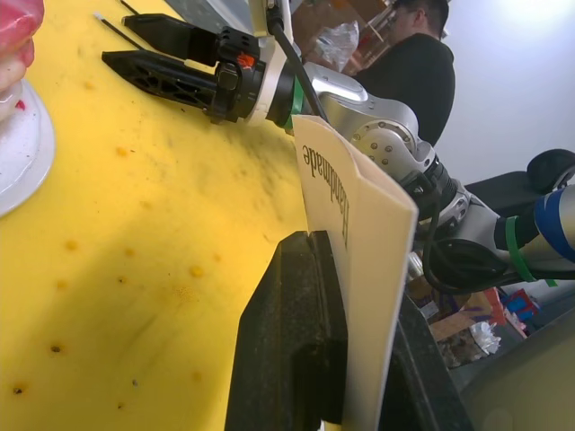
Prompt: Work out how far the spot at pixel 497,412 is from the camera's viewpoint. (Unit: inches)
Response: 7.9 inches

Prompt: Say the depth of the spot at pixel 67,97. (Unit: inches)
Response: 7.6 inches

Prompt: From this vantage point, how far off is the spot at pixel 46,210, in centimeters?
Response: 14.7 centimeters

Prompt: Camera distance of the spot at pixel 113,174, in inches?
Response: 7.2 inches

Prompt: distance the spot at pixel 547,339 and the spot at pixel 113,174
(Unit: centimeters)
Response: 26.4 centimeters

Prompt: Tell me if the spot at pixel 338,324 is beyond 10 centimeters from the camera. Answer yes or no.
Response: no

